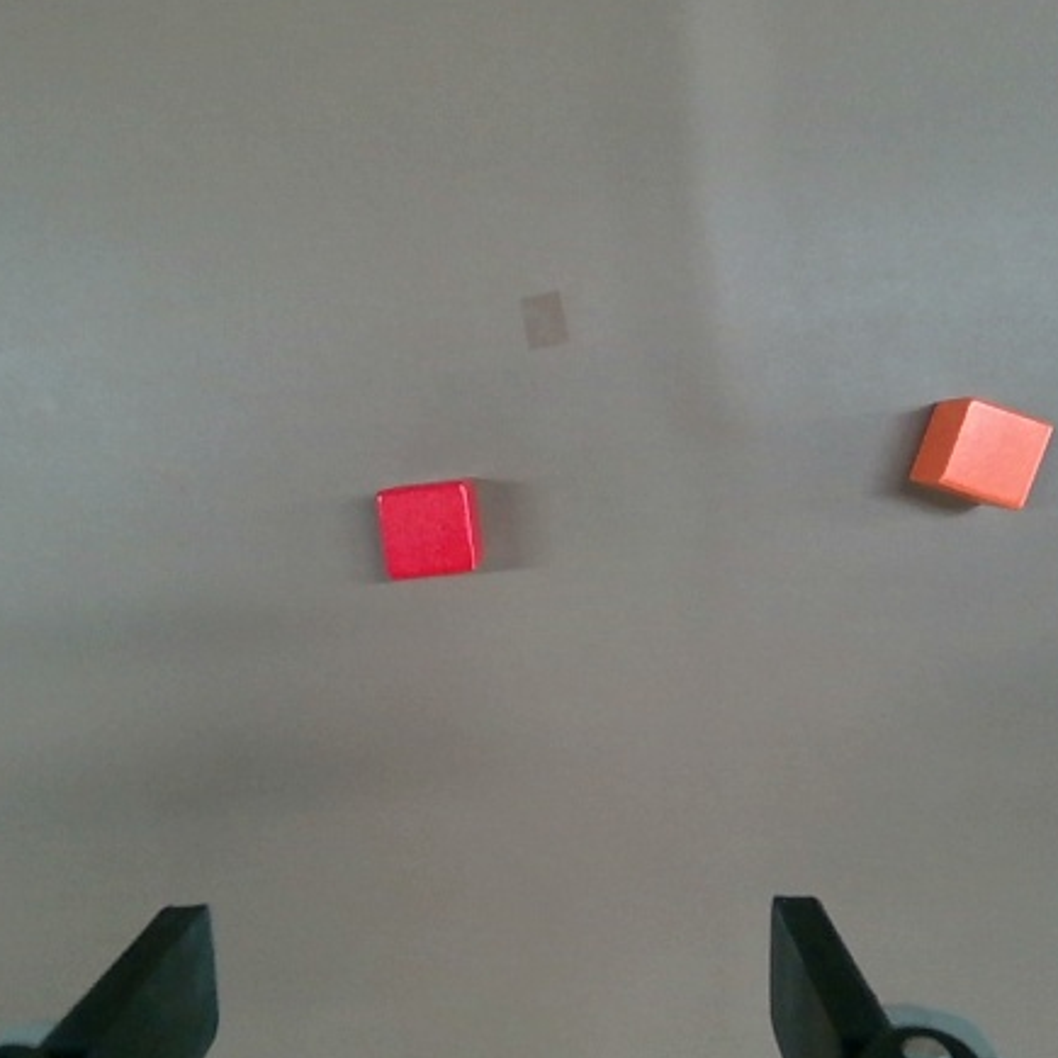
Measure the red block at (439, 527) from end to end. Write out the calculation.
Actual size ≈ 5.2 cm
Edge pixels: (382, 534), (476, 524)
Apparent size = √((476 - 382)² + (534 - 524)²) = 95 px
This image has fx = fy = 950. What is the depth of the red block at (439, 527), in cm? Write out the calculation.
Distance = focal length · actual size / apparent size = 950 · 5.2 / 95 = 52.0 cm
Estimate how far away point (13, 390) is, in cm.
55.2
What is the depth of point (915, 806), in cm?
58.7
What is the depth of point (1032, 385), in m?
0.553
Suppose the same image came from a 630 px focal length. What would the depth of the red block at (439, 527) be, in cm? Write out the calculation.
Distance = focal length · actual size / apparent size = 630 · 5.2 / 95 = 34.5 cm
